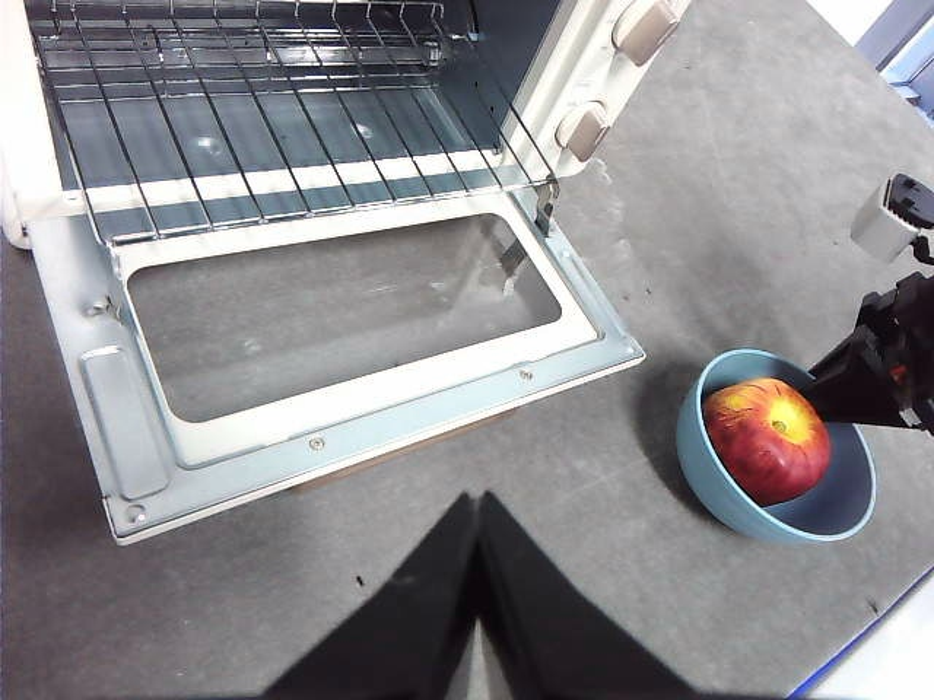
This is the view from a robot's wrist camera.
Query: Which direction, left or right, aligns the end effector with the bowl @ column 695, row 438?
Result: Right.
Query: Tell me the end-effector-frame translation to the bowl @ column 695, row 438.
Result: Right: 12.5 cm; down: 11.1 cm; forward: 23.8 cm.
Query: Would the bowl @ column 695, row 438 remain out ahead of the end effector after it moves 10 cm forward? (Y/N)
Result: Y.
